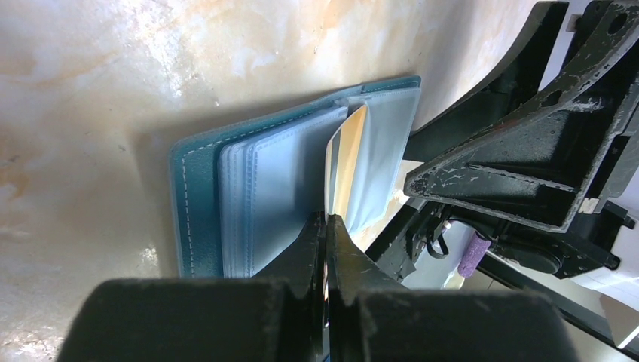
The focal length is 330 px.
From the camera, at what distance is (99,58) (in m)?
0.073

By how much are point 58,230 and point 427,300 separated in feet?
0.304

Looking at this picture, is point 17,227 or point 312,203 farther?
point 312,203

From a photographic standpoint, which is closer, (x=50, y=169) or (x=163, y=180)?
(x=50, y=169)

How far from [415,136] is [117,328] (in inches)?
8.19

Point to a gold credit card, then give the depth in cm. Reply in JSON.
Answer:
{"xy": [346, 162], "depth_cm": 15.9}

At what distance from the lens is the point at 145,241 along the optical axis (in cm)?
10.4

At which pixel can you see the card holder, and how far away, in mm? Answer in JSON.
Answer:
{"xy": [197, 193], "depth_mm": 105}

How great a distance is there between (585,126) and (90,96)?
0.188 metres

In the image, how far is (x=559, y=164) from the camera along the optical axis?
16.0 centimetres

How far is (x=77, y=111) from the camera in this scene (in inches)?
2.92

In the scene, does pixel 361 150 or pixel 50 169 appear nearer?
pixel 50 169

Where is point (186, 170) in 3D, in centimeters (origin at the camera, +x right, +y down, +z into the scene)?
(-4.2, -0.3, 9.8)

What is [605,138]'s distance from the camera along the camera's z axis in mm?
137

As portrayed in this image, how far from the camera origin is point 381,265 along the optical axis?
0.317m

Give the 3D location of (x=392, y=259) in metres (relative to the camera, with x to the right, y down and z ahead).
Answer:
(0.069, 0.080, 0.333)

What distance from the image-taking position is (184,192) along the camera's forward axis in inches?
3.99

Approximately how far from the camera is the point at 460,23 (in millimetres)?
215
